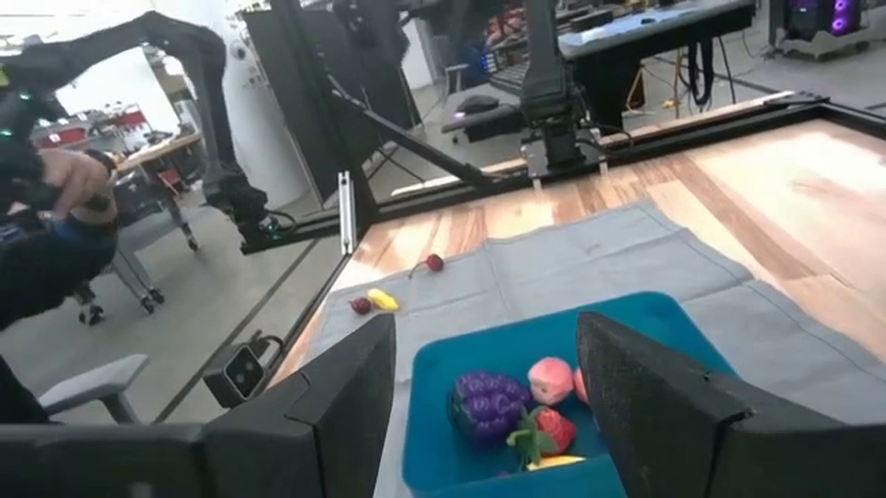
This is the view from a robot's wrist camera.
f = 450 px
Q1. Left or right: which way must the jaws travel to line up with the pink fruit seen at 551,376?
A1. right

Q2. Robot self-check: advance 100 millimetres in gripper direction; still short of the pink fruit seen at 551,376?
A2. yes

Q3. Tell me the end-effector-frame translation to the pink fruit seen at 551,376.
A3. right 62 millimetres, down 133 millimetres, forward 162 millimetres

